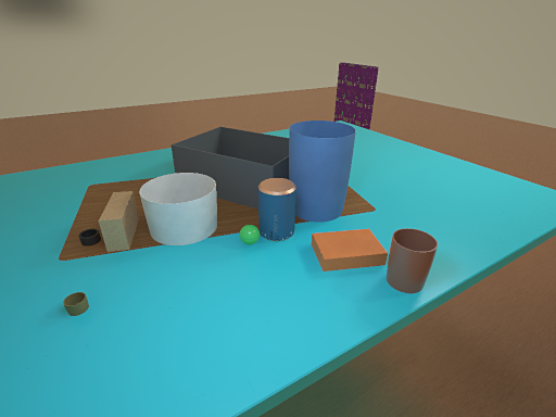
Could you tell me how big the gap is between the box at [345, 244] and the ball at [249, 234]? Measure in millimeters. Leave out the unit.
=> 102
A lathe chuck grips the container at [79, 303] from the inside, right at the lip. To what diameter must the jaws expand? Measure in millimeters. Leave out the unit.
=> 27
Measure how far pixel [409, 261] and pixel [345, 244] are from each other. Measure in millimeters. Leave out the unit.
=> 129
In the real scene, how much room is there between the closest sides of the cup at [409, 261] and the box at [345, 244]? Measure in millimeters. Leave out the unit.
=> 15
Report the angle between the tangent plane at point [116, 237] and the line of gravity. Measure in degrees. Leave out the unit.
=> 0
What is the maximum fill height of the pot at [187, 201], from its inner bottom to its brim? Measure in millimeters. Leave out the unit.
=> 91
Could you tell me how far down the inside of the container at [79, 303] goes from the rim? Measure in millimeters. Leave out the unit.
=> 18
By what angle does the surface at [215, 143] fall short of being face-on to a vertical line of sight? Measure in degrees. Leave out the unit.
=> 90
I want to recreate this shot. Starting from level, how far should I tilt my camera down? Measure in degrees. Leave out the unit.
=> 29
